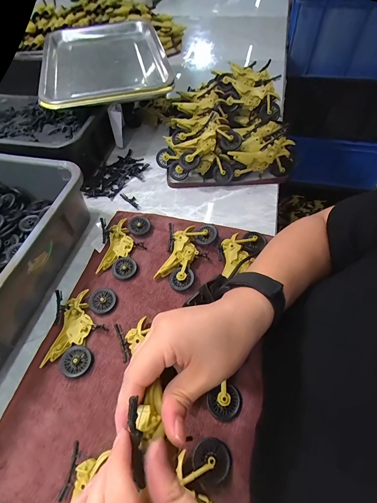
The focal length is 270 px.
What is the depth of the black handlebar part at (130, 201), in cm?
51.5
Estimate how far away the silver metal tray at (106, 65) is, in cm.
60.0
